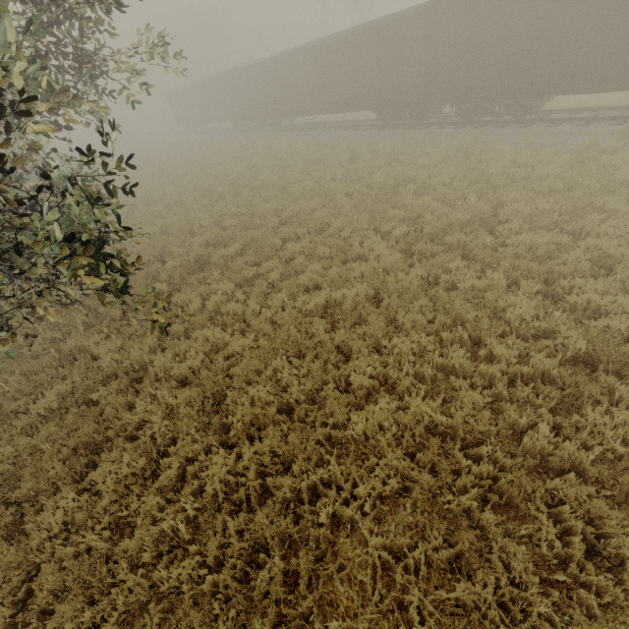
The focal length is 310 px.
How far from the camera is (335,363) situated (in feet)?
19.6

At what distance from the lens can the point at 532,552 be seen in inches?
126

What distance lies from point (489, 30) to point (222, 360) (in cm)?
1613

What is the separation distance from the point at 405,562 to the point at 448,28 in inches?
730

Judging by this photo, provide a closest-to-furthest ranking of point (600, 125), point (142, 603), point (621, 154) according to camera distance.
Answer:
point (142, 603), point (621, 154), point (600, 125)

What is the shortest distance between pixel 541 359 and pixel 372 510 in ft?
11.3

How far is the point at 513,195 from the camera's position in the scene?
8.68 metres

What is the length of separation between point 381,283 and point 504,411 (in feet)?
11.6

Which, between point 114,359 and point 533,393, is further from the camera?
point 114,359

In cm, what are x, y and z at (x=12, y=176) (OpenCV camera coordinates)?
(-617, -282, 642)

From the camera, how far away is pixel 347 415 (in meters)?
5.11

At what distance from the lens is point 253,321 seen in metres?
6.63

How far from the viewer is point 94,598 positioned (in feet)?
12.5

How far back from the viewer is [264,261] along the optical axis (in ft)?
30.5

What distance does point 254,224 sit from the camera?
11.9 m

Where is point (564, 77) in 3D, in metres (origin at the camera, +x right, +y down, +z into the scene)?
(9.14, -8.67, 11.49)

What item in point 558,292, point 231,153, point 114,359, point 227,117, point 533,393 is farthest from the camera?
point 227,117

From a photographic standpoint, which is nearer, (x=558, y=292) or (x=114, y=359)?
(x=558, y=292)

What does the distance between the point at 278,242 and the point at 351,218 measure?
2.61 metres

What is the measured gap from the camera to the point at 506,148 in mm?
12164

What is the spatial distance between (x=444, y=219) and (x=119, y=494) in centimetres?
901
